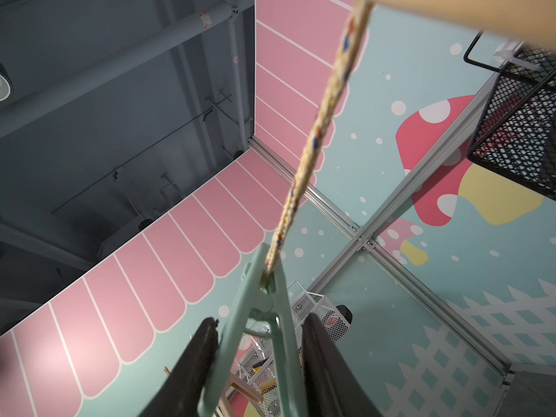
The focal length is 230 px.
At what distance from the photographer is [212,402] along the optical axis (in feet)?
0.232

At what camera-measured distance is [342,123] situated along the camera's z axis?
581mm

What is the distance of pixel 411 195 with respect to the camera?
0.560 m

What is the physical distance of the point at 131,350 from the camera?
0.610 m

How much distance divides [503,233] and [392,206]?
0.610ft

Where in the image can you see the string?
[319, 126]

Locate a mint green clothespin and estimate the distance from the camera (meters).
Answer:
(254, 307), 0.086 meters

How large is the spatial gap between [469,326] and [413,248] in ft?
0.790

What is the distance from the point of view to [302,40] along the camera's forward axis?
0.520 metres

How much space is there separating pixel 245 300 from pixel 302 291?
24.38 inches

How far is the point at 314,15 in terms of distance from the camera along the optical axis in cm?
46.7

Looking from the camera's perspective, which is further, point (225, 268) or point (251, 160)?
point (251, 160)

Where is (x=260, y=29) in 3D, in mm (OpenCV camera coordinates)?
(-47, -429, 585)

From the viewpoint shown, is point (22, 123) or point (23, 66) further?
point (23, 66)

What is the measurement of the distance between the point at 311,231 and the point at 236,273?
276mm

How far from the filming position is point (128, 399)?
0.565 metres

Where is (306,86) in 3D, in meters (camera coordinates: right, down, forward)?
(0.068, -0.289, 0.592)

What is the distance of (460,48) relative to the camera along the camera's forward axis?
34.8 cm
